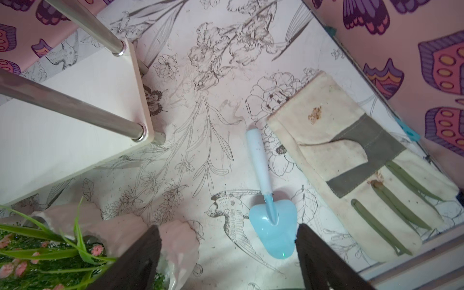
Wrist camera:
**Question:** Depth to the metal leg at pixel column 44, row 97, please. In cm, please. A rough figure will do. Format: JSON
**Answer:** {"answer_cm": 15}

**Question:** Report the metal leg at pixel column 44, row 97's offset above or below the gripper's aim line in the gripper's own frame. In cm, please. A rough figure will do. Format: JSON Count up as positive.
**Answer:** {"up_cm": 6}

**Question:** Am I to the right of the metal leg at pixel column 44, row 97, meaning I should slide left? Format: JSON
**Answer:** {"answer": true}

